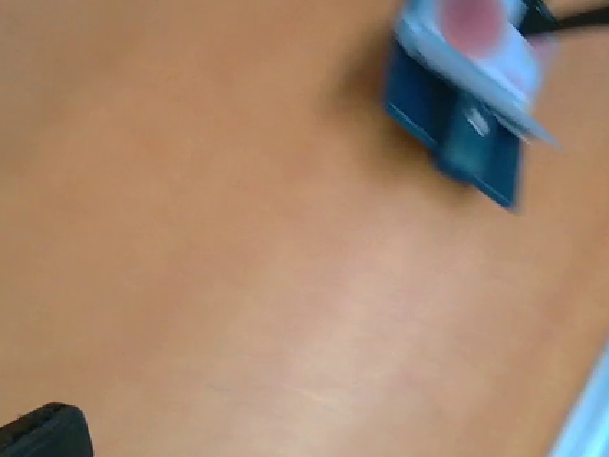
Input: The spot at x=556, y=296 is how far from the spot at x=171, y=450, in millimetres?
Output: It's about 251 millimetres.
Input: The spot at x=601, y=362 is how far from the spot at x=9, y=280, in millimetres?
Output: It's about 354 millimetres.
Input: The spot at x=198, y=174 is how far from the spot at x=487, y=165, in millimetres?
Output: It's about 148 millimetres.
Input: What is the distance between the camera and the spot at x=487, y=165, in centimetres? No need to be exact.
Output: It's roughly 29 centimetres from the lens.
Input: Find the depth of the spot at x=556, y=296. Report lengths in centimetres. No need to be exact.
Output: It's about 35 centimetres away.
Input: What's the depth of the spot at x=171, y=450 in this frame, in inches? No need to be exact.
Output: Around 10 inches.
